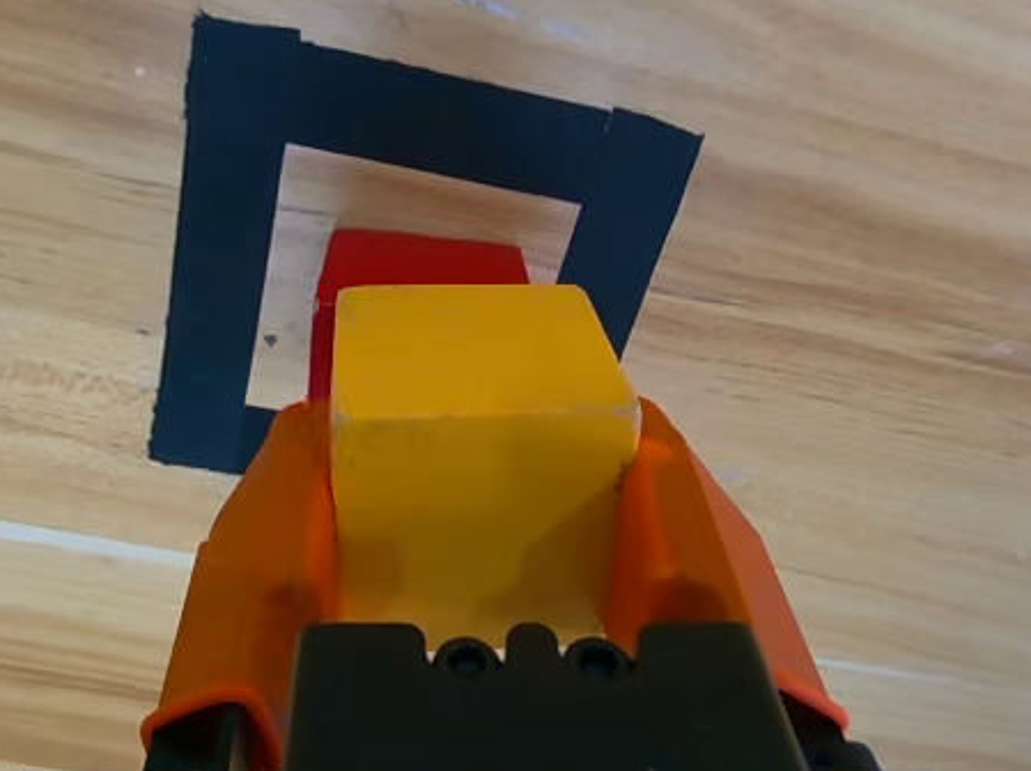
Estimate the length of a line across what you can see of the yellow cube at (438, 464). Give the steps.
Real size ≈ 3.8 cm
Endpoints: (331, 464), (628, 464)
Size in the image = 628 - 331 = 297 px
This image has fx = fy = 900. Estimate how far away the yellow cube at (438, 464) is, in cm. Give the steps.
Distance = focal length × real size / size in the image = 900 × 3.8 / 297 = 11.5 cm
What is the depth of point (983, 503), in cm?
22.7
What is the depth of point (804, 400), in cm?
21.2
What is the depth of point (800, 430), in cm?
21.6
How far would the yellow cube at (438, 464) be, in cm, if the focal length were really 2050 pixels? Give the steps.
Distance = focal length × real size / size in the image = 2050 × 3.8 / 297 = 26.2 cm
